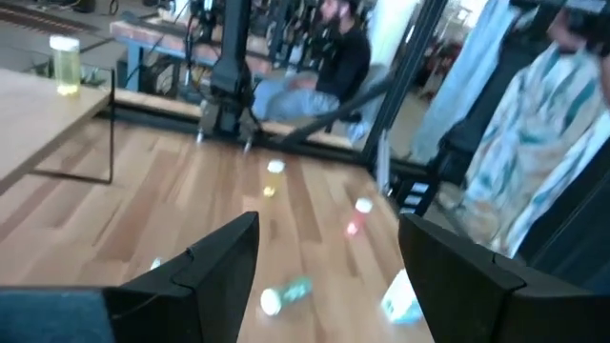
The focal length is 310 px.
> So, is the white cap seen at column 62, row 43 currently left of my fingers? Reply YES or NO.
YES
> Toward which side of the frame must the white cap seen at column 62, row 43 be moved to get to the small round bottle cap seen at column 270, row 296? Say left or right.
right
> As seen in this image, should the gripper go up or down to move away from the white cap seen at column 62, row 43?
down
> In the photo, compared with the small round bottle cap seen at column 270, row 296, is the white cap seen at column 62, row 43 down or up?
up
